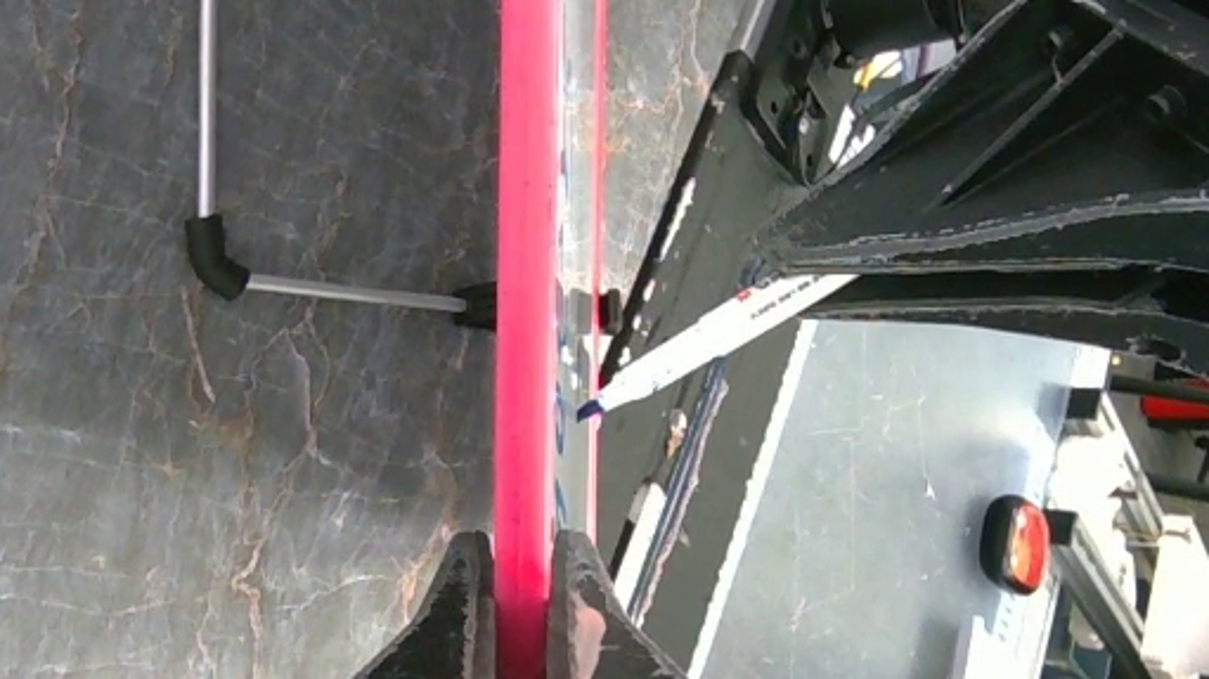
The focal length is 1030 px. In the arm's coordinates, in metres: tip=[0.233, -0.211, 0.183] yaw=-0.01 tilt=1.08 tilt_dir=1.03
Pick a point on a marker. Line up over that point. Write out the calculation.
Marker: at (781, 299)
Going straight down, the gripper lands at: (83, 487)
Error right in the picture ≈ 0.096 m
Error up in the picture ≈ 0.045 m
Picture right, in the arm's axes = (cos(yaw), sin(yaw)) = (cos(-0.01), sin(-0.01)) = (1.000, -0.010)
Picture up, in the arm's axes = (-sin(yaw), cos(yaw)) = (0.010, 1.000)
Move = error right × picture right + error up × picture up = 0.096 × (1.000, -0.010) + 0.045 × (0.010, 1.000) = (0.096, 0.044) m
Goal = tip + move = (0.233, -0.211) + (0.096, 0.044) = (0.329, -0.167) m
Distance to move = √(0.096² + 0.044²) = 0.106 m
Lined up to begin with (within 0.02 m)? 0.106 ≥ 0.02, so no
